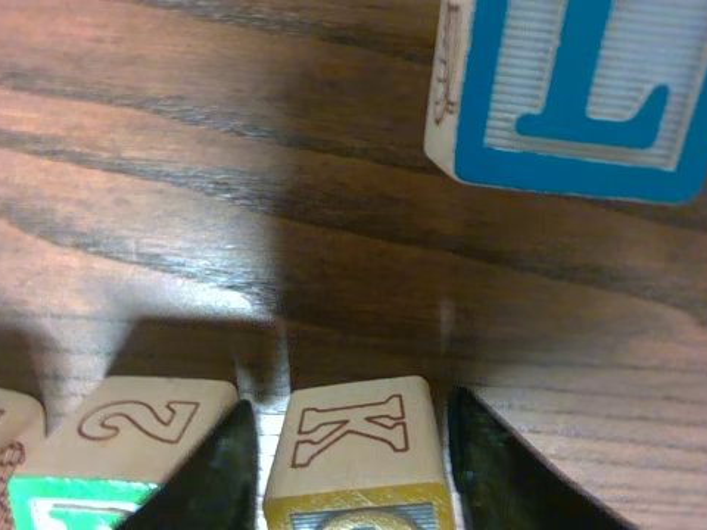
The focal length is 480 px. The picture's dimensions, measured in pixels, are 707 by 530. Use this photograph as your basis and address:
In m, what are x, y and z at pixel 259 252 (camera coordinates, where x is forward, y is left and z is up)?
(0.093, 0.018, 0.002)

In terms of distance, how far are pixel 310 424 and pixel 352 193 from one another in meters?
0.044

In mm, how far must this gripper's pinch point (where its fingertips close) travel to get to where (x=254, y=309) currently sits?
31

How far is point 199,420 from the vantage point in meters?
0.089

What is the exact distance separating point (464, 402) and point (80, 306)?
0.261 feet

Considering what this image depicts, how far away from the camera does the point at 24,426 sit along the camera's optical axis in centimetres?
10.0

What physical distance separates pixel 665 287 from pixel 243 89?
88 mm

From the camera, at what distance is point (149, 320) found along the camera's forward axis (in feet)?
0.322

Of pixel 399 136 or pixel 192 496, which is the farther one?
pixel 399 136

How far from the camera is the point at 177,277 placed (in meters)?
0.095

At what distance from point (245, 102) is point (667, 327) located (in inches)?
3.63

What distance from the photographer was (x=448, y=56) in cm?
6.5

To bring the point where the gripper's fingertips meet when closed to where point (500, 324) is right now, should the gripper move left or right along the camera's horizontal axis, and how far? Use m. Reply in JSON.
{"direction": "right", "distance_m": 0.032}

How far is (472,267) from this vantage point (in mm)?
93

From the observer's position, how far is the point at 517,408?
0.102 metres

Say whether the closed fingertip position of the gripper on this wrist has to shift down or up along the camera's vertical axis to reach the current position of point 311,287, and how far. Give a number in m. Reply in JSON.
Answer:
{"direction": "up", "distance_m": 0.030}

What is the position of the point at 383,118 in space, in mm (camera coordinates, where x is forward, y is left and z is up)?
(85, -5, 26)

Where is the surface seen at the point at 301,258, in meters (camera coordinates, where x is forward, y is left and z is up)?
(0.093, 0.010, 0.001)

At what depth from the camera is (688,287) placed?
93mm

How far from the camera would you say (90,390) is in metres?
0.104

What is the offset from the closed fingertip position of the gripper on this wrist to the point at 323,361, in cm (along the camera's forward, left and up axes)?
(0.5, 0.4, 1.4)

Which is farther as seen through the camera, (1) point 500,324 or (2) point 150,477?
(1) point 500,324
